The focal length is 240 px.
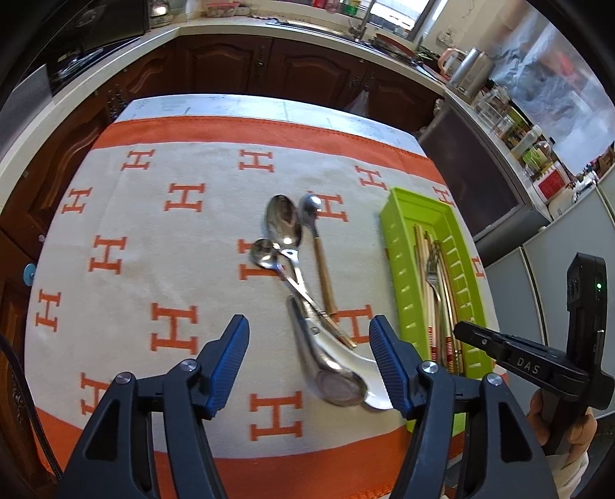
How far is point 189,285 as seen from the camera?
0.665ft

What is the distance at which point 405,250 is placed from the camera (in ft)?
0.796

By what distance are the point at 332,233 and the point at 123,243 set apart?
23.9cm

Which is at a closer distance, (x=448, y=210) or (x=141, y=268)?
(x=141, y=268)

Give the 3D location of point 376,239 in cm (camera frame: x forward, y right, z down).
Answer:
(28.8, 8.8, -2.7)

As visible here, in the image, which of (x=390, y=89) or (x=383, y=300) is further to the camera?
(x=390, y=89)

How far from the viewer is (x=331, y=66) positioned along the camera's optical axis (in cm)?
65.3

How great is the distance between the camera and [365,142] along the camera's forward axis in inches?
15.31

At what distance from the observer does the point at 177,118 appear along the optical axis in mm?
300

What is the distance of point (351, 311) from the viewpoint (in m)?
0.236

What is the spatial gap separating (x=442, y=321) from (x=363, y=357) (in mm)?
125

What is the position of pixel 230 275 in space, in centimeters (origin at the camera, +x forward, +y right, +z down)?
(21.9, -7.2, 1.4)

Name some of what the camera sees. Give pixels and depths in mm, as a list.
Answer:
- large steel spoon (285, 227): 239 mm
- wooden-handled spoon (321, 261): 249 mm
- small spoon (263, 253): 229 mm
- steel ladle-like spoon (334, 380): 182 mm
- white ceramic spoon (361, 365): 207 mm

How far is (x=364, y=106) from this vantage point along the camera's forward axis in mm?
785

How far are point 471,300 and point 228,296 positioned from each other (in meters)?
0.291

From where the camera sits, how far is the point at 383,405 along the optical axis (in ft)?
0.606

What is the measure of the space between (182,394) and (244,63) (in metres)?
0.952

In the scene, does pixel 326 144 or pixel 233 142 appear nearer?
pixel 233 142
